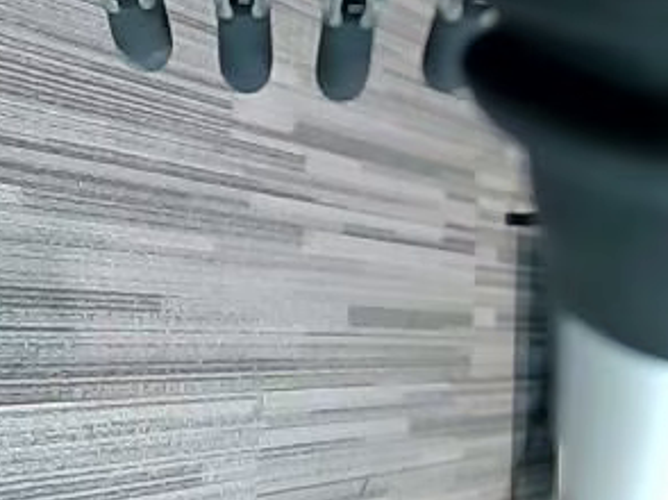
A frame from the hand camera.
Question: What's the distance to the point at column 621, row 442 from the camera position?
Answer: About 0.106 meters.

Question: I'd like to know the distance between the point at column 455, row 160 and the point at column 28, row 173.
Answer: About 0.662 meters.

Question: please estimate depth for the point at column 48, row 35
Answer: About 0.651 meters.

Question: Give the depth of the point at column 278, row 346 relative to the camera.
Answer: About 0.867 meters.

